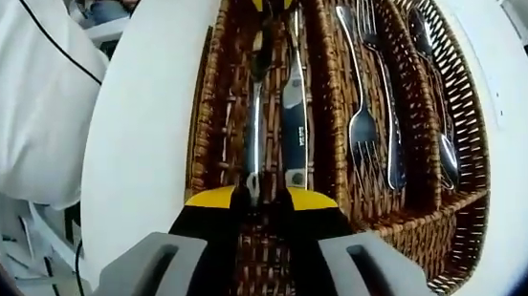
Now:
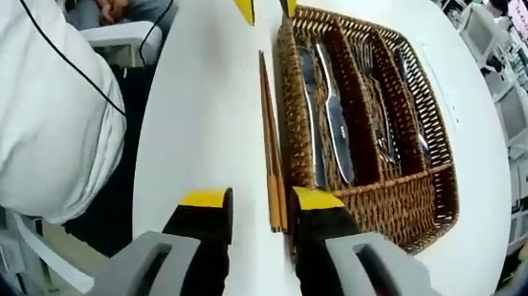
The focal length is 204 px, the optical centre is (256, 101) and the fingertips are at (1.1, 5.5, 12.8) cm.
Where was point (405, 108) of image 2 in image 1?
[420, 97]
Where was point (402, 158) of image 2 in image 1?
[409, 180]
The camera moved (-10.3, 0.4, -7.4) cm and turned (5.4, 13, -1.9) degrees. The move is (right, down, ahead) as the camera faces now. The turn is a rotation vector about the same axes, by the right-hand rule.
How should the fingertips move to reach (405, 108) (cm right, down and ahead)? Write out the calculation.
Same point in image 1: (420, 97)
Lens distortion: too large to triangulate
Depth by eye ≈ 22.6 cm
Right of the camera ≈ 20.4 cm
Down from the camera ≈ 0.9 cm
From the fingertips = (right, down, depth) - fingertips = (20.4, 0.9, 22.6) - (1.1, 5.5, 12.8) = (19.3, -4.6, 9.8) cm
Between the fingers? no
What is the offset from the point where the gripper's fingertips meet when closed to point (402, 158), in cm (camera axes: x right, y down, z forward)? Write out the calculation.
Same point in image 1: (409, 180)
Lens distortion: too large to triangulate
Depth by eye ≈ 21.7 cm
Right of the camera ≈ 19.8 cm
Down from the camera ≈ 7.8 cm
From the fingertips = (right, down, depth) - fingertips = (19.8, 7.8, 21.7) - (1.1, 5.5, 12.8) = (18.7, 2.3, 8.9) cm
Between the fingers? no
